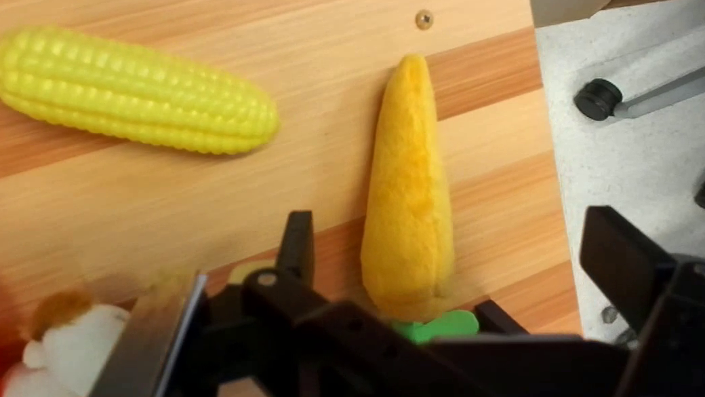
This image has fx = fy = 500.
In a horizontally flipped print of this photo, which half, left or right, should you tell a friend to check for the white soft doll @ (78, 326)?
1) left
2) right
2
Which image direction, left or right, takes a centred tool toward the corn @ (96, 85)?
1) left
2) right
1
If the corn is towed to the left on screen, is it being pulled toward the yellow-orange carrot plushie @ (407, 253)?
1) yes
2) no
2
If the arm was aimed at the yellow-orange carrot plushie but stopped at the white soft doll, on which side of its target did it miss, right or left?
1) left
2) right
1
